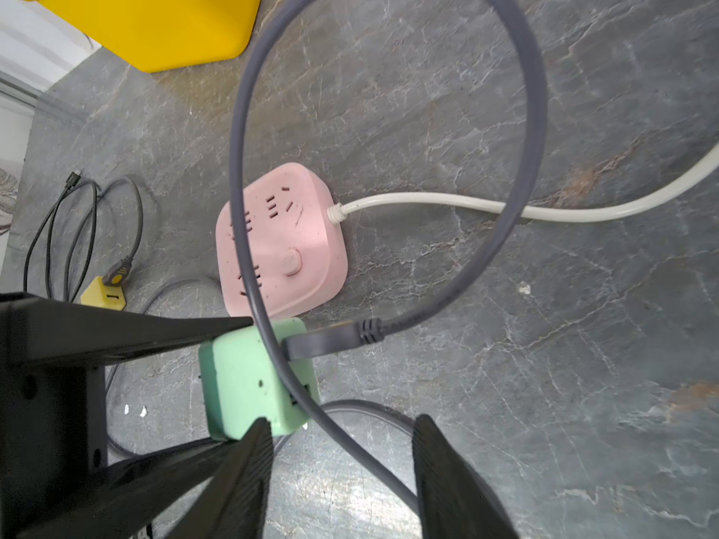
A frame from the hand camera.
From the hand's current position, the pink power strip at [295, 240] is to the left.
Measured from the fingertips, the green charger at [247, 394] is 38 millimetres away.
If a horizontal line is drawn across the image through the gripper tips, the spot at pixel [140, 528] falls below it.
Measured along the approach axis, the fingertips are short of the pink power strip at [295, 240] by 126 millimetres.
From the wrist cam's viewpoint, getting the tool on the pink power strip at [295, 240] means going up.
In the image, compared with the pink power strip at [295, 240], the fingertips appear lower.
